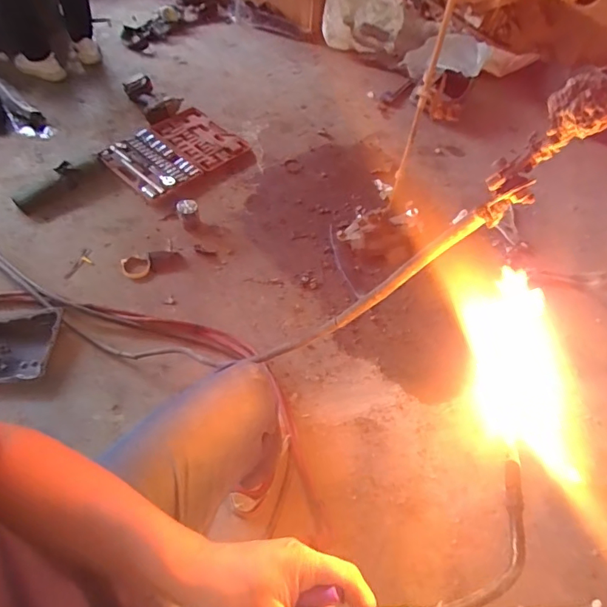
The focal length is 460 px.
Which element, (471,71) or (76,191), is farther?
(471,71)

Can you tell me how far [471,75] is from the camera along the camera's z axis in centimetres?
210.7

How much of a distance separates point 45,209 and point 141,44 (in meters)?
1.129

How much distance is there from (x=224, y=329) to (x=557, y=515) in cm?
97.0

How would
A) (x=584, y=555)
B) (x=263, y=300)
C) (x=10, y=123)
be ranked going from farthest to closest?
(x=10, y=123) → (x=263, y=300) → (x=584, y=555)

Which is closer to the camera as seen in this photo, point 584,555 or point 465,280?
point 584,555

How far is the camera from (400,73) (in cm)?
210.0

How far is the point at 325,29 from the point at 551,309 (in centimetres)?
160.2

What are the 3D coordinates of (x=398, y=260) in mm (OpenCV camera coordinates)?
(292, -132, 1425)

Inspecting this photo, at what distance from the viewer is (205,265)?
1474 mm

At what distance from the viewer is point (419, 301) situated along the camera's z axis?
137.4 centimetres

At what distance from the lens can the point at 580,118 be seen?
0.287 metres

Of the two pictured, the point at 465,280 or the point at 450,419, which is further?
the point at 465,280

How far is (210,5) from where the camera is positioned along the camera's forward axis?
2.251m

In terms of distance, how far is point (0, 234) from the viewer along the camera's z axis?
59.69 inches

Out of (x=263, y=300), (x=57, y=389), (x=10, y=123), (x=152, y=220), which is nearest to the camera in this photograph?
(x=57, y=389)

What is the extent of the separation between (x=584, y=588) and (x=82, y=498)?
1.128 meters

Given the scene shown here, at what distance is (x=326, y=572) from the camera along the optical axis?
1.139ft

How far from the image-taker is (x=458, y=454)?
1.167 meters

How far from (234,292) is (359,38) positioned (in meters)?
1.536

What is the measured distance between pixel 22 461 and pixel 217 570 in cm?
18.5

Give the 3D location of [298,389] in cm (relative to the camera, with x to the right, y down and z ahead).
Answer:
(-1.2, 23.2, 125.4)

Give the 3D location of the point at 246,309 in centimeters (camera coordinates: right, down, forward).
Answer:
(-16.9, 1.9, 138.3)
